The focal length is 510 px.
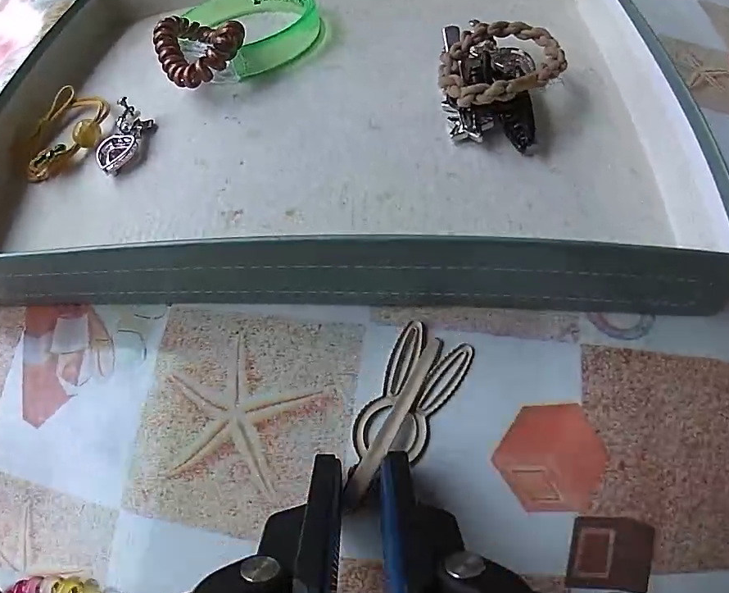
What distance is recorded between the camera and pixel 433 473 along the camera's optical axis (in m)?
0.126

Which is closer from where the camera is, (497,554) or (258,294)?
(497,554)

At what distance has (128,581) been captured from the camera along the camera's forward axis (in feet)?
0.376

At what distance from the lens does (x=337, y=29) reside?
0.727ft

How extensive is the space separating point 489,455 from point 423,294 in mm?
48

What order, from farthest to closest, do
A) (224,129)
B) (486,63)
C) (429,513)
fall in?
(224,129), (486,63), (429,513)

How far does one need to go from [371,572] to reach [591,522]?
6.1 centimetres

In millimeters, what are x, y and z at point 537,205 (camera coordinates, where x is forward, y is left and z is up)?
(162, -58, 32)

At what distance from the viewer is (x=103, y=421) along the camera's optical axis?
139 millimetres

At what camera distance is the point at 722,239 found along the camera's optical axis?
0.126m

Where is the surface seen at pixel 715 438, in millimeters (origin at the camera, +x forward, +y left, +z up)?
(122, -108, -40)

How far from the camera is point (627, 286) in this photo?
0.128 m

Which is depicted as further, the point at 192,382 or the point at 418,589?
the point at 192,382

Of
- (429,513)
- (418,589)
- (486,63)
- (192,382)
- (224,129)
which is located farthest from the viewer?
(224,129)

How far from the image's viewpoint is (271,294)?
5.75 inches

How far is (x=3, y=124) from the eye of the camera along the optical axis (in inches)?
7.36

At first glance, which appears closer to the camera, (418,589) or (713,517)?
(418,589)

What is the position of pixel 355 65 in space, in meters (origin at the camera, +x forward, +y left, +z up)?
(0.204, 0.004, 0.101)

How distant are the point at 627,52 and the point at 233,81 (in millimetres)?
176

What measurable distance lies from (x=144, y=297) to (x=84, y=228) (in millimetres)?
53

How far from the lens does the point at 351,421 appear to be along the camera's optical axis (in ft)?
0.443

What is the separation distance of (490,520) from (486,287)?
6.2 centimetres

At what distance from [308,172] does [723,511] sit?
0.176 meters
